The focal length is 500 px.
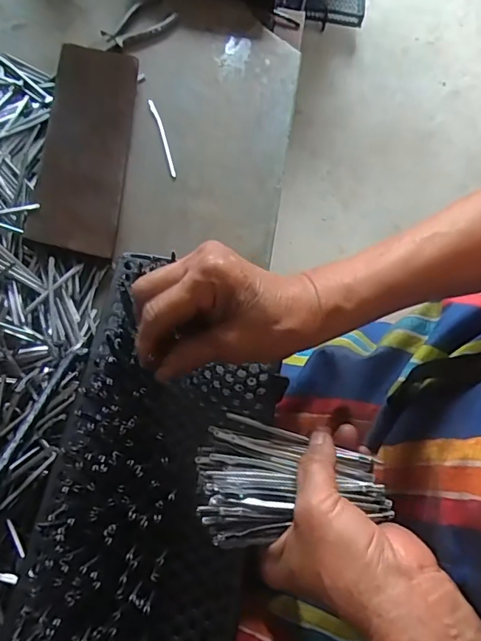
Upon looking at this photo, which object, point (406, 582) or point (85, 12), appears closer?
point (406, 582)

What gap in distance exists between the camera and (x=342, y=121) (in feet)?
3.96

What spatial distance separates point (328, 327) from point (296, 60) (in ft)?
1.38

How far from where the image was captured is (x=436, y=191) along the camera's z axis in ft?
3.71

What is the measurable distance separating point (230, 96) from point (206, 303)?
1.261 ft

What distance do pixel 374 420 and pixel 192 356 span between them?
0.19m

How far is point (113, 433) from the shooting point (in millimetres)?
353

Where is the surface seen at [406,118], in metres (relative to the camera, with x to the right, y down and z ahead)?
(0.413, -0.505, 1.240)

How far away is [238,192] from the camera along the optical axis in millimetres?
530

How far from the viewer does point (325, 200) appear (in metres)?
1.14

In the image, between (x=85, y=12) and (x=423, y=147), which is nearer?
(x=85, y=12)

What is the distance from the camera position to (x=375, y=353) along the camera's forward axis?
0.43 m

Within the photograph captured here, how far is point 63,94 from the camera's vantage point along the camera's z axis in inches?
21.06

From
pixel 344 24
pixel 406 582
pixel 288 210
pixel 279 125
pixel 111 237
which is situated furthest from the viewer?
pixel 344 24

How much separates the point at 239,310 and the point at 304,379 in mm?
186

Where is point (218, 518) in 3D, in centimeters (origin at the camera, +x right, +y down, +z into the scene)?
(-1.3, 11.7, 29.4)

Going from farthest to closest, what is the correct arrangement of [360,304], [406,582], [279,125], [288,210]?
[288,210] > [279,125] > [360,304] > [406,582]

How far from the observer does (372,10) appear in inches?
53.60

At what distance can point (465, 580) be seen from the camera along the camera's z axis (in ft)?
0.88

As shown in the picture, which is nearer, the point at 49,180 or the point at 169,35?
the point at 49,180

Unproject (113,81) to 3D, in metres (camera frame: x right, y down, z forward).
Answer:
(-0.142, -0.267, 0.554)

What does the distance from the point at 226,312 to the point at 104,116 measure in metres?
0.36

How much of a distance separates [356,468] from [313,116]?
1.05m
